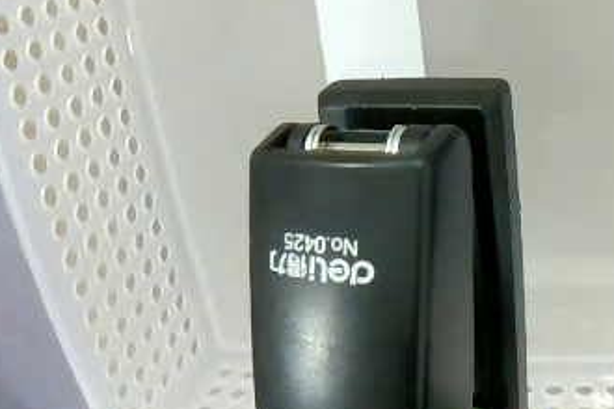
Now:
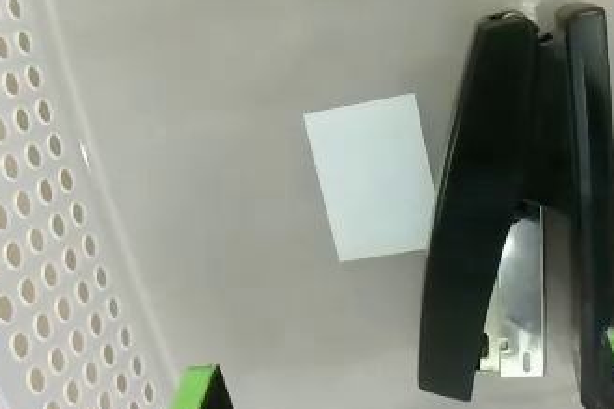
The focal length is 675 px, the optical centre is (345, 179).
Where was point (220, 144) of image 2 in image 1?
[239, 5]
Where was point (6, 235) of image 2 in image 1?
[39, 66]
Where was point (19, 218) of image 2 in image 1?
[54, 53]
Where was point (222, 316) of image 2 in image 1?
[227, 162]
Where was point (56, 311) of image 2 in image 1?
[77, 137]
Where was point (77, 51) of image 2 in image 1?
out of view
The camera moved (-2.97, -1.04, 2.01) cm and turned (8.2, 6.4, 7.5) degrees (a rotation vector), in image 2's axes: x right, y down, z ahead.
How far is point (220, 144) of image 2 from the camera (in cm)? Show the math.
Same point in image 1: (239, 5)
Lens distortion: small
With the camera's turn undone = (239, 5) rotated by (-8.2, -6.4, -7.5) degrees = (148, 122)
Disparity in x = 148 - 220 = -72 px
Pixels from centre = 148 - 345 = -197 px
Depth = (focal length * move right - pixels from centre * move ahead) / disparity = (675 * (-2.97) - (-197) * 2.01) / (-72) = (-2004.75 - (-395.97)) / (-72) = -1608.78 / (-72) = 22.3 cm
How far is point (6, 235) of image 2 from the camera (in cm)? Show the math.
Same point in image 1: (39, 66)
Lens distortion: too large to triangulate
Depth: about 18.1 cm
